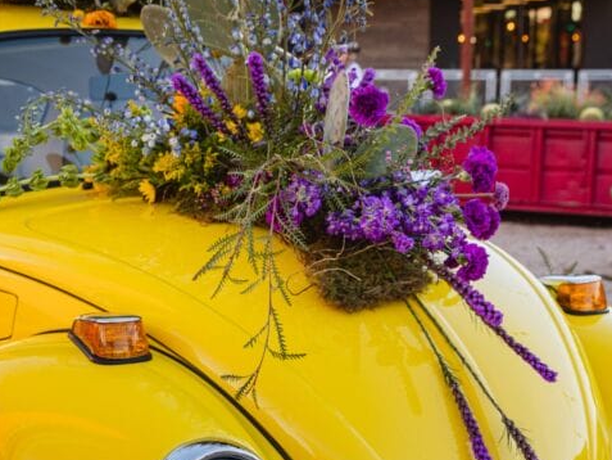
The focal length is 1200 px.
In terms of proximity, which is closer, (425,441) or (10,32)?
(425,441)

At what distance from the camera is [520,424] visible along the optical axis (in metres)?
2.67

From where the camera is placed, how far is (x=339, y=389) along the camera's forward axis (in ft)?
8.25

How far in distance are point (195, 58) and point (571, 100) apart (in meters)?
12.2

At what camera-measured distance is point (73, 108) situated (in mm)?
3311

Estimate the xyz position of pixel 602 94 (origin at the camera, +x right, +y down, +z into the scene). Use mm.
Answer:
(4211, -1915, 17385)

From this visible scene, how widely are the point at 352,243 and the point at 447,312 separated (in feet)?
0.93

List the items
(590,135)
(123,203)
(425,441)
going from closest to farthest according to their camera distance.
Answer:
(425,441) < (123,203) < (590,135)

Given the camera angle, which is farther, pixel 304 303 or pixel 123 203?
pixel 123 203

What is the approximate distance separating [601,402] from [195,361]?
1041 millimetres

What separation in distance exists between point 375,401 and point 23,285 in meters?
0.91

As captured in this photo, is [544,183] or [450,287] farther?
[544,183]

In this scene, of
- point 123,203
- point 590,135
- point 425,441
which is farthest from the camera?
point 590,135

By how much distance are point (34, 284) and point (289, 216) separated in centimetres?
64

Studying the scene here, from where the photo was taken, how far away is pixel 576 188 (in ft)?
42.3

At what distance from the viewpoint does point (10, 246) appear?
9.73 feet

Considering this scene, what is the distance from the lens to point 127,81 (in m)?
3.60

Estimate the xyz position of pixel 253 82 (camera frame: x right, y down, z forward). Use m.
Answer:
(-0.12, -0.34, 2.77)

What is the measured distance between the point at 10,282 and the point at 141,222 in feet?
1.16

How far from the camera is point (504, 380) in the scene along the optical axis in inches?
108

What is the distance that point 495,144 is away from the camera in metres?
13.4

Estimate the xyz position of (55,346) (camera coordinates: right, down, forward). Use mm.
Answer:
(-530, 246, 2515)

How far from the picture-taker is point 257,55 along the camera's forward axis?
2739mm
